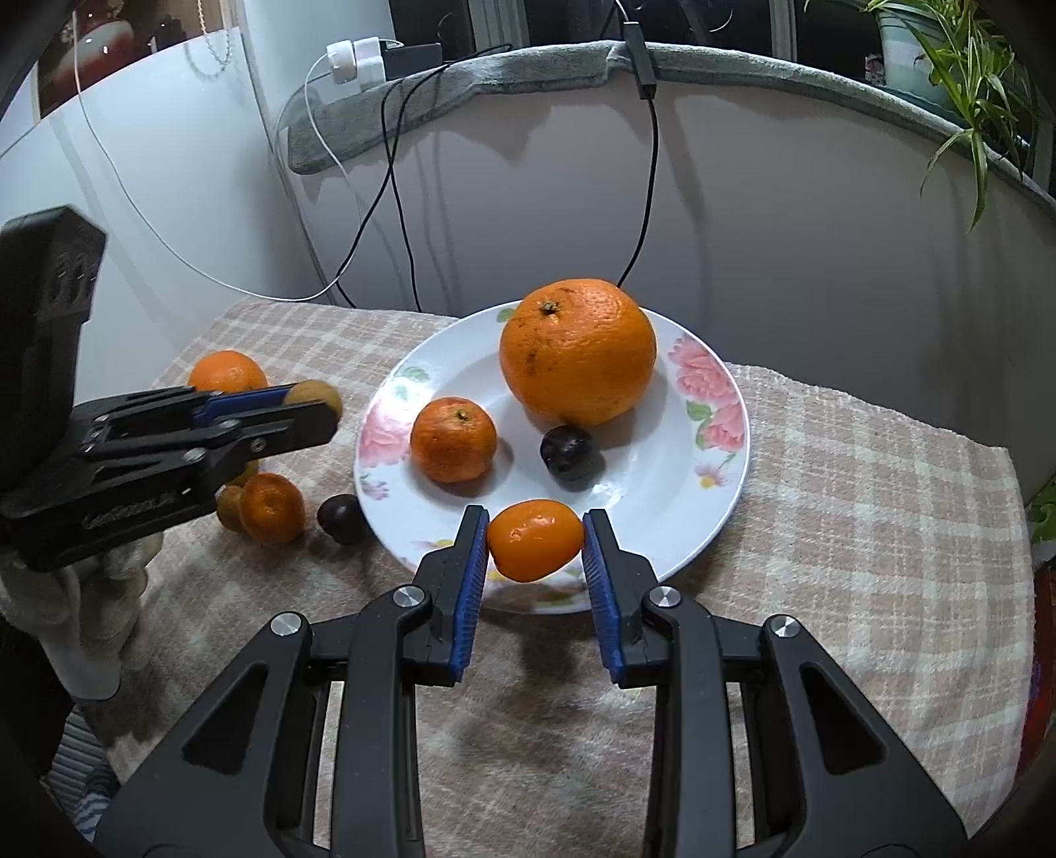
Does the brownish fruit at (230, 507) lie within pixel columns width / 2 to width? no
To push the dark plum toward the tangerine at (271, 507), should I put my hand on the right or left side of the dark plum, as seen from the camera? right
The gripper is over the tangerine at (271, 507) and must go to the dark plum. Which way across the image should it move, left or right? right
